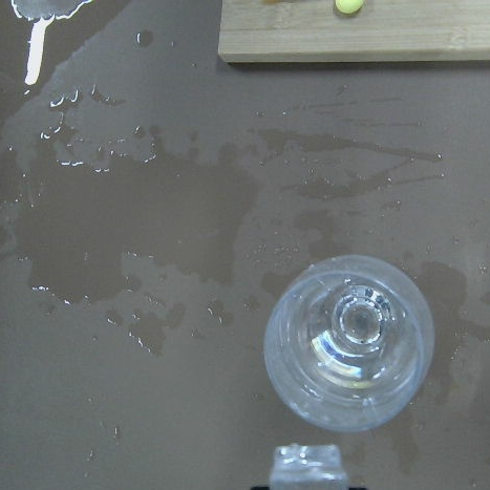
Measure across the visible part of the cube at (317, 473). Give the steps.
Real span ≈ 2.6 cm
Opposite edges: (270, 473), (346, 473)
Apparent span = 346 - 270 = 76 px
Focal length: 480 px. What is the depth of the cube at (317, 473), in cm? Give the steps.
Distance = focal length × real span / apparent span = 480 × 2.6 / 76 = 16.4 cm
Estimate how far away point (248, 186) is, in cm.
40.7
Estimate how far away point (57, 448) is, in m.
0.443
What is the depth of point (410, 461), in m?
0.364
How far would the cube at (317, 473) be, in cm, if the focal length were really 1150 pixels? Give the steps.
Distance = focal length × real span / apparent span = 1150 × 2.6 / 76 = 39.3 cm
